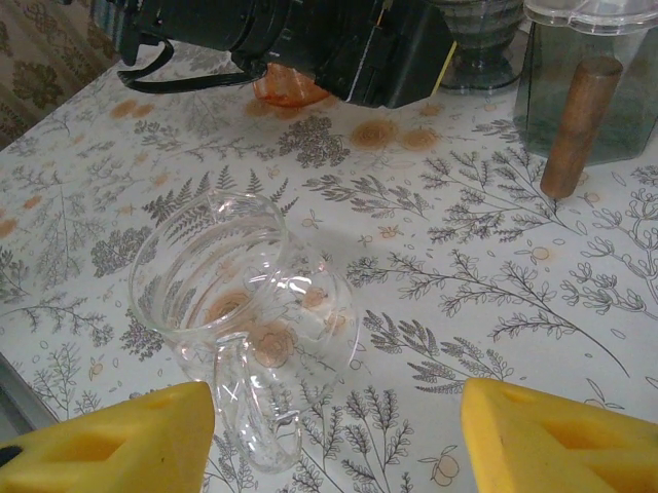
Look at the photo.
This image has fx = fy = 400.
To put the wooden handle dead centre, is aiming the camera a bit more to the right the correct fix?
[a] yes [b] no
-> a
Should the operator aim the camera further left or right to push the flowered table cover near (480, 277) out of the frame sooner?
[a] right [b] left
-> b
Measured horizontally, which side edge of the photo is a shorter distance from the flowered table cover near (480, 277): right or left?
[a] left [b] right
-> b
